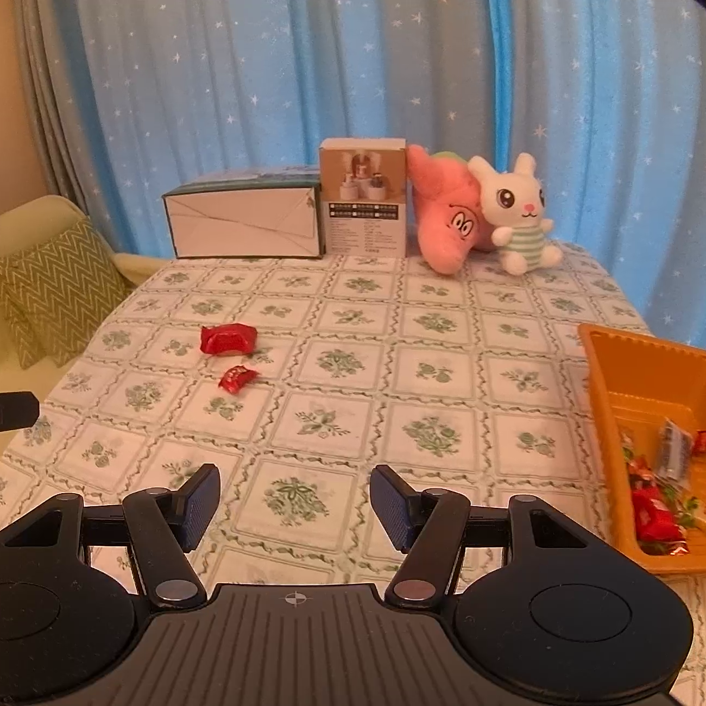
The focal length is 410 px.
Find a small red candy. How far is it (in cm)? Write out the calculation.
Location: (228, 339)
Endpoints: (201, 340), (256, 338)
Apparent size = √((256 − 201)² + (340 − 338)²) = 55 px
Physical size ≈ 6.3 cm
Depth = focal length × physical size ÷ apparent size = 410 × 6.3 ÷ 55 = 47.0 cm
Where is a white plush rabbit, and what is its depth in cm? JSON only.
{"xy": [511, 197], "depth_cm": 49.7}
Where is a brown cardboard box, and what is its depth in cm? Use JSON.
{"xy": [364, 172], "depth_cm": 56.0}
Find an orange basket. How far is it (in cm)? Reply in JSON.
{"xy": [644, 380], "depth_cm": 32.6}
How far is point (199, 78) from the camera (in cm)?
85.3
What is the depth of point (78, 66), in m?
0.96
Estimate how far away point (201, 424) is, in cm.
39.1
